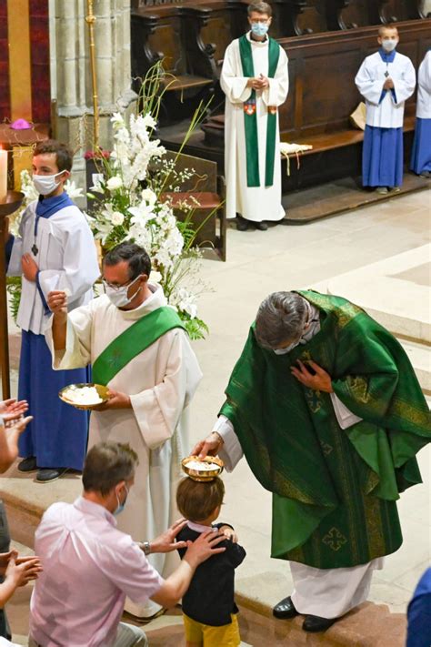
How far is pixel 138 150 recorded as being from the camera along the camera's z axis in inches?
479

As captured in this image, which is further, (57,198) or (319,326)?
(57,198)

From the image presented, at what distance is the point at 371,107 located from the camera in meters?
21.9

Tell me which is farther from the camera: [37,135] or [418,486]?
[37,135]

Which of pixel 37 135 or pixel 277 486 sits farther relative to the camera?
pixel 37 135

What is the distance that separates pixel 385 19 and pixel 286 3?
98.3 inches

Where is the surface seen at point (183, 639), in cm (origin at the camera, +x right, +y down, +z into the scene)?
(-13, 129, 910)

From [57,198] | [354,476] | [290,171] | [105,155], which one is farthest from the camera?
[290,171]

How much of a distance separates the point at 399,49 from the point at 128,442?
51.4 ft

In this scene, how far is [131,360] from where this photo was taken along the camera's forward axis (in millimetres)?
8885

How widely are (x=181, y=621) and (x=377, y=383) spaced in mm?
1796

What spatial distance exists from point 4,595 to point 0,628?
3.21ft

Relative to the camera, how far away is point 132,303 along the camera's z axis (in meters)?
8.82

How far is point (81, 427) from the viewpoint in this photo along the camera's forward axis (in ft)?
36.5

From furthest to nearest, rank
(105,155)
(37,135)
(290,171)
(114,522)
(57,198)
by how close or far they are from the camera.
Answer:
(290,171) → (37,135) → (105,155) → (57,198) → (114,522)

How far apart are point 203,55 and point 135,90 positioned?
1.11 m

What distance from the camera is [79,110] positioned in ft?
62.9

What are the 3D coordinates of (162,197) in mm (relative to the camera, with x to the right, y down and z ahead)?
(-428, -1017, 17896)

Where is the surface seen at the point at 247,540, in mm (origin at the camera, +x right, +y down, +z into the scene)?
(148, 990, 10179)

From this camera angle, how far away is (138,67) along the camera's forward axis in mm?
21324

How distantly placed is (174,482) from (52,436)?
6.75 ft

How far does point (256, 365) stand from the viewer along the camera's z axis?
27.4 ft

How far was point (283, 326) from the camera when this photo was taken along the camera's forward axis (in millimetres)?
7668
